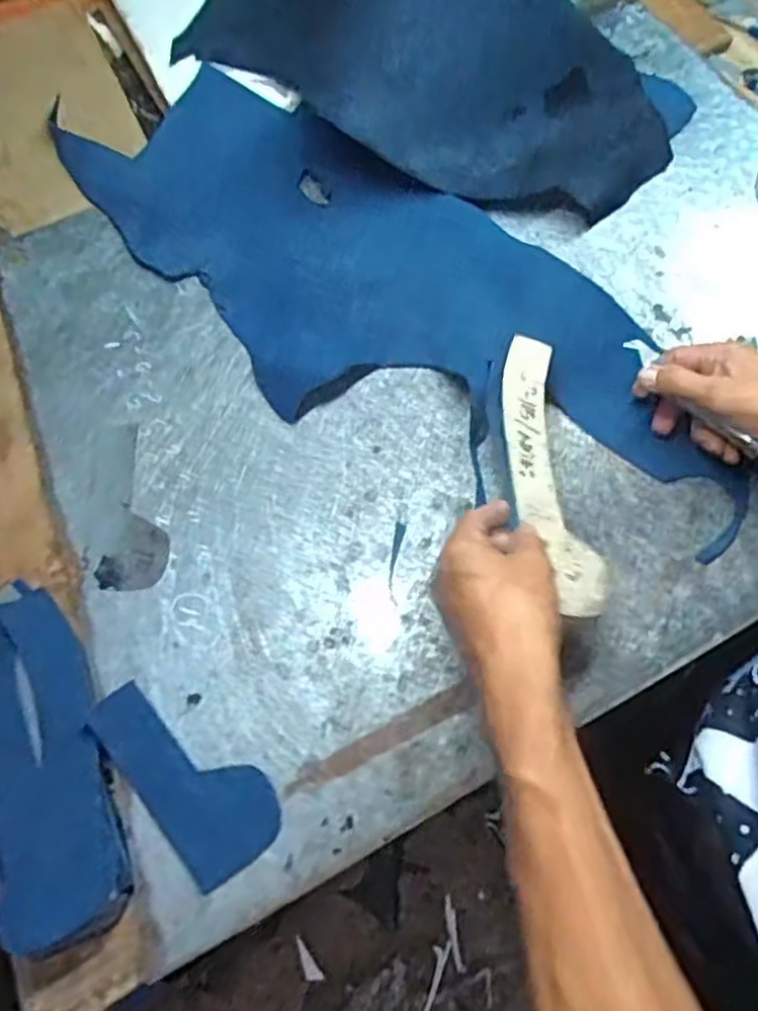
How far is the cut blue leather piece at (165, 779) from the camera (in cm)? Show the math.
Edge pixels: (128, 684), (253, 863)
True span: about 14.1 cm
Apparent span = sqrt((253 - 128)^2 + (863 - 684)^2) = 218 px
Focal length: about 720 px
Distance = focal length * true span / apparent span = 720 * 14.1 / 218 = 46.6 cm
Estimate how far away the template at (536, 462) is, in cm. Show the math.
Edge pixels: (514, 336), (587, 618)
True span: about 20.3 cm
Apparent span = sqrt((587 - 514)^2 + (618 - 336)^2) = 291 px
Distance = focal length * true span / apparent span = 720 * 20.3 / 291 = 50.2 cm
